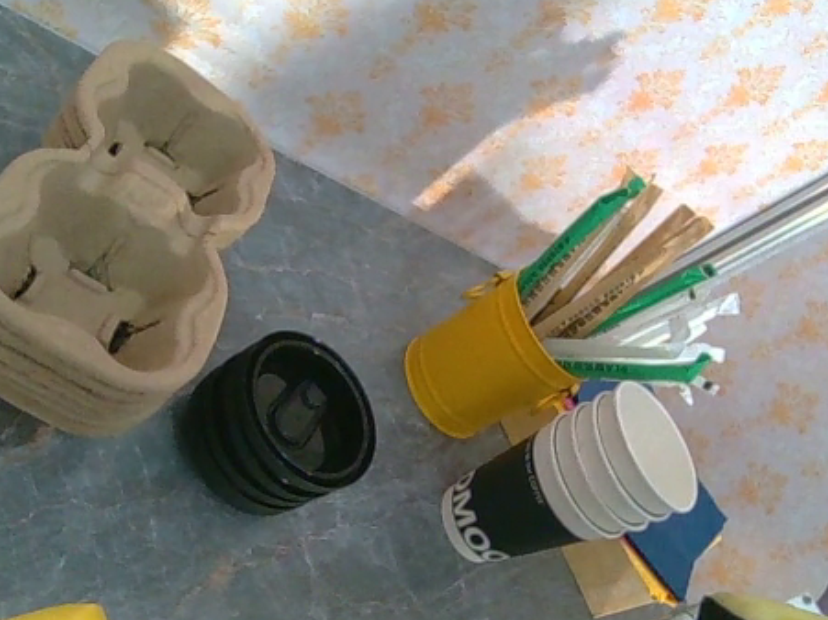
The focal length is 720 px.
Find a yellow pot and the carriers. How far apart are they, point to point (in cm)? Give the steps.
Yellow pot: at (485, 362), depth ≈ 52.3 cm
Carriers: at (89, 265), depth ≈ 34.4 cm
Offset in the image plane ≈ 21.6 cm
Depth offset = 52.3 - 34.4 = 17.9 cm
Straight-line distance = √(offset in the image plane² + depth offset²) = √(21.6² + 17.9²) = 28.1 cm
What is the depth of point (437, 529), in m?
0.516
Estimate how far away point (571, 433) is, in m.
0.452
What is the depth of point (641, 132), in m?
0.681
